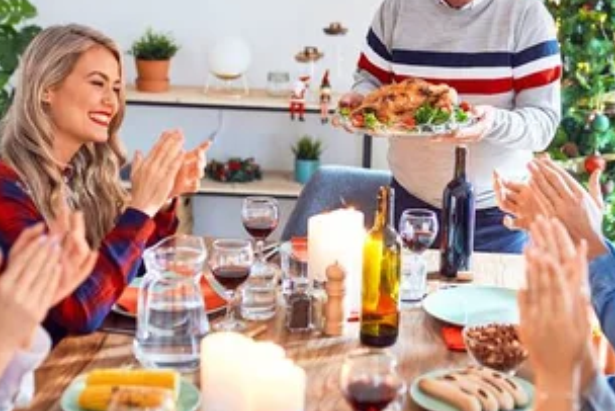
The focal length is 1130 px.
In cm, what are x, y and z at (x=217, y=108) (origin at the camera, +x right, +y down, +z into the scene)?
(-42, -46, 542)

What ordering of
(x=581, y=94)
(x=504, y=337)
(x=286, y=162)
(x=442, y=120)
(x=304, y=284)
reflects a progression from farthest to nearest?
(x=286, y=162), (x=581, y=94), (x=442, y=120), (x=304, y=284), (x=504, y=337)

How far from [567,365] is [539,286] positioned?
0.11 m

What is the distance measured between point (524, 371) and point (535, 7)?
1.54 m

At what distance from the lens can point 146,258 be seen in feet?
7.03

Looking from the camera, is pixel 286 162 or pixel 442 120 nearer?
pixel 442 120

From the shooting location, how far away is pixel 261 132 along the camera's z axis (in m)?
5.52

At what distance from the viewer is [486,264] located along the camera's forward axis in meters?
2.72

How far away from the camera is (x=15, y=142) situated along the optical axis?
245 cm

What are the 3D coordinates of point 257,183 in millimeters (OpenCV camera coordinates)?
(-227, -104, 5284)

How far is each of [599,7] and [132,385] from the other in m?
3.11

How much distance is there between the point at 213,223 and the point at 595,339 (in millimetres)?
3400

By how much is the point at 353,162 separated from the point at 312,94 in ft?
1.31

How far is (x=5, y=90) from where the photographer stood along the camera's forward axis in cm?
513

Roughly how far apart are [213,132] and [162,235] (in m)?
2.98

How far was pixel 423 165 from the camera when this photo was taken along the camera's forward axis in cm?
326

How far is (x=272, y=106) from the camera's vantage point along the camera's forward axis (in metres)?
5.07

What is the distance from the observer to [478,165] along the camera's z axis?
3196 millimetres

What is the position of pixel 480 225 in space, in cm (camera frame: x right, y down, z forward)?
(49, 6, 319)

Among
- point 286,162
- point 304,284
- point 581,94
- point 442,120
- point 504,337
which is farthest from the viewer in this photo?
point 286,162

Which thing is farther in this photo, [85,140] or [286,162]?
[286,162]

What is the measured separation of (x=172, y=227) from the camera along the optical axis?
104 inches

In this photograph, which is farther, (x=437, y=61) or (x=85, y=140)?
(x=437, y=61)
